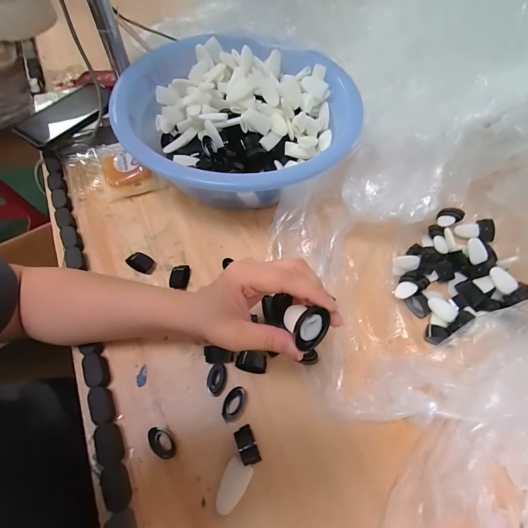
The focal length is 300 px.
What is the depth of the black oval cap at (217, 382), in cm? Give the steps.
Endpoints: (220, 364), (212, 396)
Real span ≈ 3.7 cm
Apparent span = √((220 − 212)² + (396 − 364)²) = 33 px
Depth = focal length × real span / apparent span = 300 × 3.7 / 33 = 33.6 cm
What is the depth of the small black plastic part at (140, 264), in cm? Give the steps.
Endpoints: (129, 256), (153, 271)
Real span ≈ 3.8 cm
Apparent span = √((153 − 129)² + (271 − 256)²) = 28 px
Depth = focal length × real span / apparent span = 300 × 3.8 / 28 = 40.7 cm
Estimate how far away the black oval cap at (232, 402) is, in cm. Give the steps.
Endpoints: (239, 386), (228, 422)
Real span ≈ 4.0 cm
Apparent span = √((239 − 228)² + (422 − 386)²) = 38 px
Depth = focal length × real span / apparent span = 300 × 4.0 / 38 = 31.6 cm
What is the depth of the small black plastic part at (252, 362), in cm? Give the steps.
Endpoints: (235, 362), (267, 362)
Real span ≈ 3.6 cm
Apparent span = 267 − 235 = 32 px
Depth = focal length × real span / apparent span = 300 × 3.6 / 32 = 33.8 cm
